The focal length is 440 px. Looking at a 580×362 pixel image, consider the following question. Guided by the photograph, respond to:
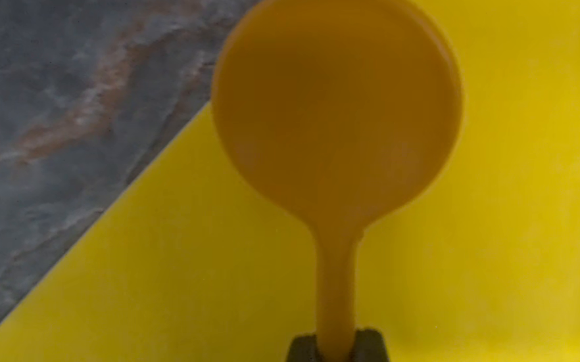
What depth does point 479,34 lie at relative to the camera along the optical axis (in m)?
0.090

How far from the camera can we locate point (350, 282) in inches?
3.52

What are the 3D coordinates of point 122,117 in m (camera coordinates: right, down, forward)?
(-0.035, -0.013, 0.096)

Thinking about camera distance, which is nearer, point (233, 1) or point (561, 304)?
point (233, 1)

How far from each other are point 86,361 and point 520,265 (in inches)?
4.01

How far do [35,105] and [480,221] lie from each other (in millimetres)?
100

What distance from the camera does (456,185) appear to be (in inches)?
3.93

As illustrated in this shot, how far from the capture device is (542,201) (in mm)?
101

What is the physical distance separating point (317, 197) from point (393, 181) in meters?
0.014

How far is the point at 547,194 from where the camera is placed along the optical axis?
3.97 inches

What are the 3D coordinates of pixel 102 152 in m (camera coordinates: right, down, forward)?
(-0.039, -0.007, 0.098)

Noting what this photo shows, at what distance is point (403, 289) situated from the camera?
0.106m

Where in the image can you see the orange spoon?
(335, 90)

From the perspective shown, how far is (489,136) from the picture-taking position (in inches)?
3.81

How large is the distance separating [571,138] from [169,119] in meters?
0.090

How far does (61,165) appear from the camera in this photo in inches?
3.89
